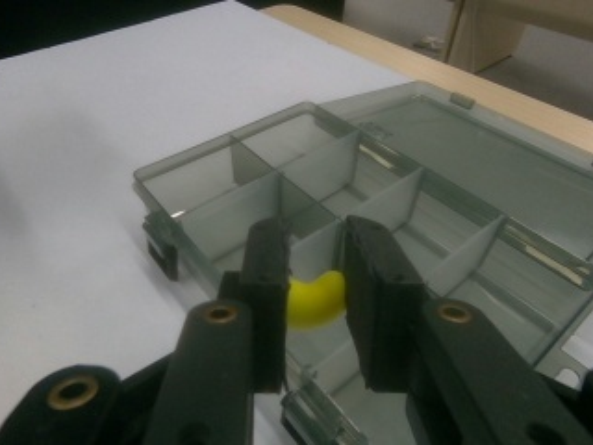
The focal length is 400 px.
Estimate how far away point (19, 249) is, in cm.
24.2
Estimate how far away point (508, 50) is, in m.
1.95
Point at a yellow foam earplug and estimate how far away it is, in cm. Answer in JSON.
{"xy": [315, 299], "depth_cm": 9.1}
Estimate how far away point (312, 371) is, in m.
0.14
